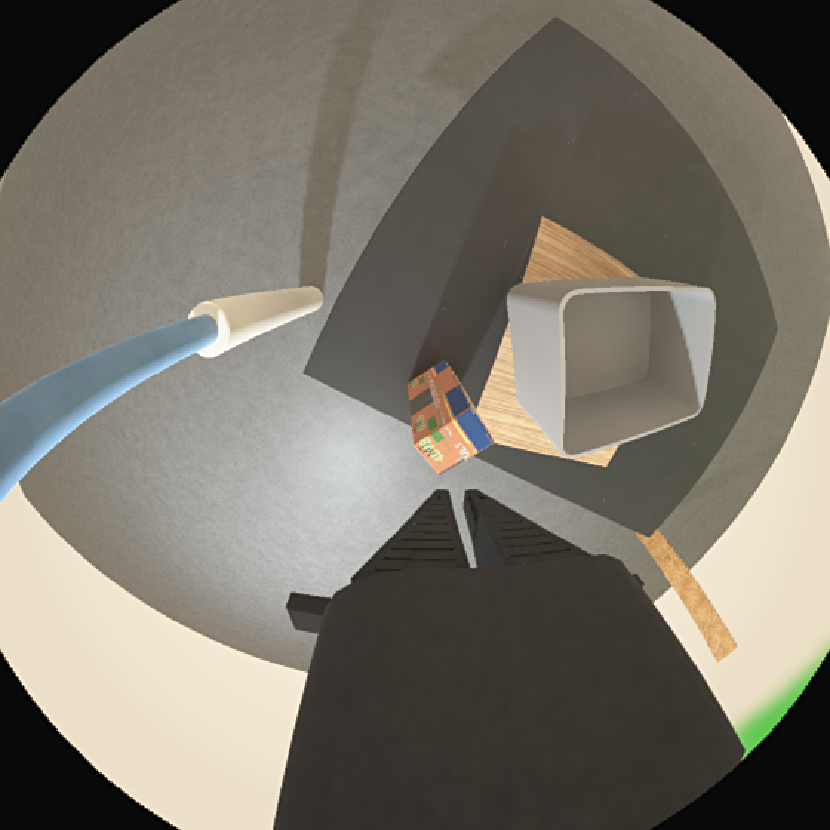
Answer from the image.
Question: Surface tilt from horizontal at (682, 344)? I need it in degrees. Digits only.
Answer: 90

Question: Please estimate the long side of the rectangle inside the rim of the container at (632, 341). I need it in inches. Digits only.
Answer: 11.6

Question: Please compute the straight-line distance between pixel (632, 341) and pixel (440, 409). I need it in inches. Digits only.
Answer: 16.0

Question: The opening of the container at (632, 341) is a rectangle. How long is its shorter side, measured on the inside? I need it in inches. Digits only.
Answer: 7.8

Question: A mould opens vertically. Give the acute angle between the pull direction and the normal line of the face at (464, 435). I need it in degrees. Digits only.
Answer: 0

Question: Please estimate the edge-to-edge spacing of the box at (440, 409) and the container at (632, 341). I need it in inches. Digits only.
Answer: 3.5

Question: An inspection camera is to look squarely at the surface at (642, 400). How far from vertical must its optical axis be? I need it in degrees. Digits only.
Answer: 90

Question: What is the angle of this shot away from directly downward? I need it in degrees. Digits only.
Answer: 26

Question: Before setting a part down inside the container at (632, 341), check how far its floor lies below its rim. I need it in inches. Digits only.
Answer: 5.9

